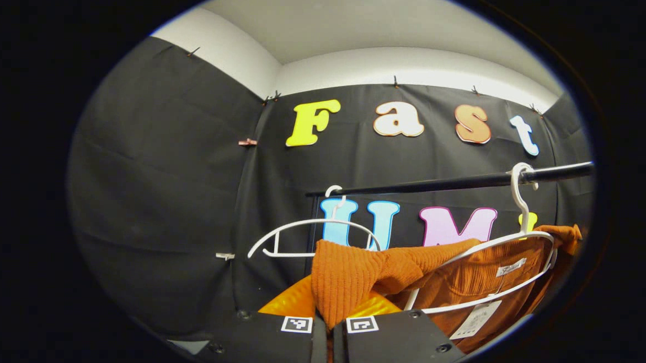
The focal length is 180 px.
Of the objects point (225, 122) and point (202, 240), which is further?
point (225, 122)

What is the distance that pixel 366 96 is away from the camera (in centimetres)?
83.6

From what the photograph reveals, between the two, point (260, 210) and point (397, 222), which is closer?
point (397, 222)

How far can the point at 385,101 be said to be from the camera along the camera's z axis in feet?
2.59

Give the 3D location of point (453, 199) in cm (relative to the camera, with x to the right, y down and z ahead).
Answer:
(51.6, 7.4, 55.9)

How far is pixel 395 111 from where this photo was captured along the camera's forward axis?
753 mm

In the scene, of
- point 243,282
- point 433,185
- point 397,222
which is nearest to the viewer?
point 433,185

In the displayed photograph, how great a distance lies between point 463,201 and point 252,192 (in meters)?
1.00

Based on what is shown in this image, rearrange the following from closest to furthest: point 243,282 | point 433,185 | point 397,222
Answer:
point 433,185
point 397,222
point 243,282

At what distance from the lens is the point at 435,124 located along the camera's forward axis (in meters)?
0.66

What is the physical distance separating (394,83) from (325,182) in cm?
77.9

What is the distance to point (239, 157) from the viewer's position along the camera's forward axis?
0.93 meters

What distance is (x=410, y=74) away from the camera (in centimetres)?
122.4

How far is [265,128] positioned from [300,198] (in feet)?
1.88

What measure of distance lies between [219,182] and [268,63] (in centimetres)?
208.8

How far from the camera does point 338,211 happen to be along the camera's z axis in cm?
70.5

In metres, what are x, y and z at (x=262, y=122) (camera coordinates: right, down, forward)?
(-0.397, -0.440, 1.049)

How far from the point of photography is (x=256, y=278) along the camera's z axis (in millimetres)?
748

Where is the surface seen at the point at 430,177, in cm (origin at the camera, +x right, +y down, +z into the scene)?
(42.9, -2.2, 61.6)

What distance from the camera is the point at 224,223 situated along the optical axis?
808mm

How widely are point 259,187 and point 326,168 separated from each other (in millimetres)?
382

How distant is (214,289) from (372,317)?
1.03m

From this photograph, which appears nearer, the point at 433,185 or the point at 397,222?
the point at 433,185
